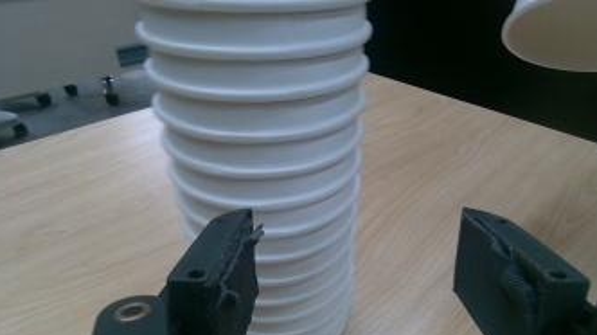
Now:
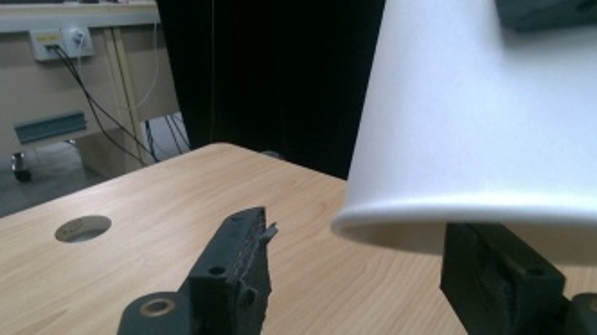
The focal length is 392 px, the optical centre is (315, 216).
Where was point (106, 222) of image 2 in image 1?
hidden
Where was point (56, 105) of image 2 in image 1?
hidden
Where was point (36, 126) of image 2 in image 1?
[133, 50]
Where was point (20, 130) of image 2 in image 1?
[120, 53]
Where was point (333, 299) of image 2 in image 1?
[435, 166]
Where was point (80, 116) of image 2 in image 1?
hidden
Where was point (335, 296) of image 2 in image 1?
[436, 164]
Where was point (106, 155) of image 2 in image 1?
hidden
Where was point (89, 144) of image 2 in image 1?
hidden
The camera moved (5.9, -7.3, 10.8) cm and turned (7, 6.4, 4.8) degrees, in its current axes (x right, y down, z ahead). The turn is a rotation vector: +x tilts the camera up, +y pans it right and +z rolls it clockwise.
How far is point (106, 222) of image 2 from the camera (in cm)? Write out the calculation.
Match in image 1: hidden, so can't triangulate
Depth by eye ~ 39.1 cm
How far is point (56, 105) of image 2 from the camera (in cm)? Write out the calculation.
Match in image 1: hidden, so can't triangulate
Depth by eye ~ 129.9 cm
